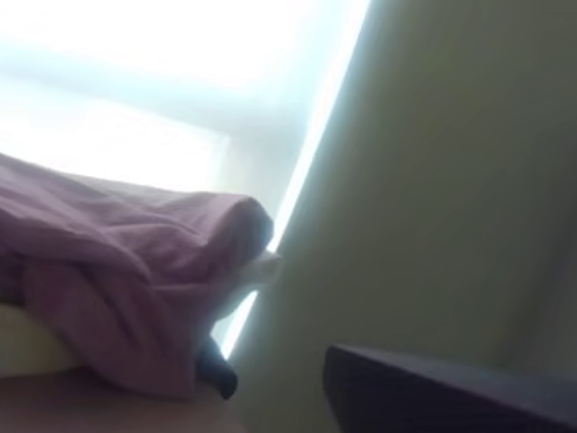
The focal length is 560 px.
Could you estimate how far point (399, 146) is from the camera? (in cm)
96.1 centimeters
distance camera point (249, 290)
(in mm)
422 millimeters
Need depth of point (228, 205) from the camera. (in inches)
16.2 inches
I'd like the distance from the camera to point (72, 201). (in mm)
357 millimeters
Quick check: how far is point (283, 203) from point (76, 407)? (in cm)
59.0 centimeters
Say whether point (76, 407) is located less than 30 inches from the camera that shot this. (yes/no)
yes
